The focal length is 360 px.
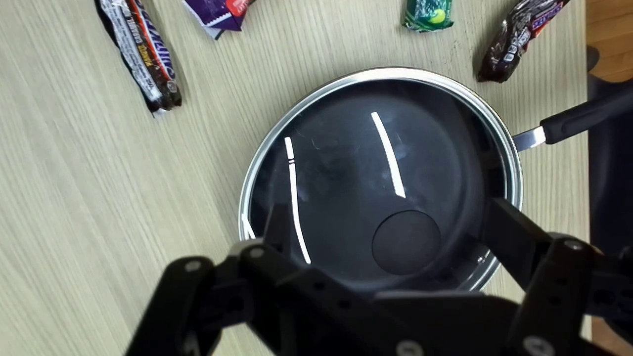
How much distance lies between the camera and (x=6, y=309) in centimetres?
38.3

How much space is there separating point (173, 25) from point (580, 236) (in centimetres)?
53.6

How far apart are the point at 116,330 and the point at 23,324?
0.306ft

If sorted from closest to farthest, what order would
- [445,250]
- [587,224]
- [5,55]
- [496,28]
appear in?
[5,55], [496,28], [445,250], [587,224]

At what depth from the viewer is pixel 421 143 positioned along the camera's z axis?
1.294 ft

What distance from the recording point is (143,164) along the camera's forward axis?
1.188 ft

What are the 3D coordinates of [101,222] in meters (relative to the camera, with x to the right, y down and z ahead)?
(-0.225, 0.050, 0.372)

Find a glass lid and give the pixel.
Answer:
[341, 148]

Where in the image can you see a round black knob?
(406, 242)

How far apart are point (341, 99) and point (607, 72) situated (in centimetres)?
129.9

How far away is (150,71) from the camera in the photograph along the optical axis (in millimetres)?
319

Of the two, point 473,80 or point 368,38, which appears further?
point 473,80

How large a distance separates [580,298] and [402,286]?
0.360 meters

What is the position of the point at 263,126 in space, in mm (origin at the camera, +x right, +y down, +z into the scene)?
(-57, -49, 369)

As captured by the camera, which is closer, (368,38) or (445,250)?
(368,38)

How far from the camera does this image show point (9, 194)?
35.2 cm

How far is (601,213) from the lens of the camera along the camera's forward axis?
2.352 feet

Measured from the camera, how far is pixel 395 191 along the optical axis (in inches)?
16.01

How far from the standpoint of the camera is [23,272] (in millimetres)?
374
